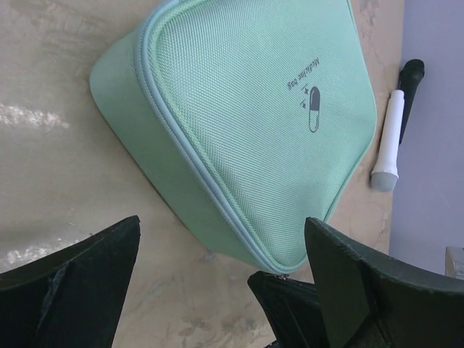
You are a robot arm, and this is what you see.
**Question:** What is the projected distance from the fingertips to the mint-green woven-fabric zip case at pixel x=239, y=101 along the approach direction?
a. 38 millimeters
b. 85 millimeters
c. 57 millimeters
**Answer:** b

**Question:** Is the mint-green woven-fabric zip case to the gripper's left or to its right?
a. right
b. left
**Answer:** a

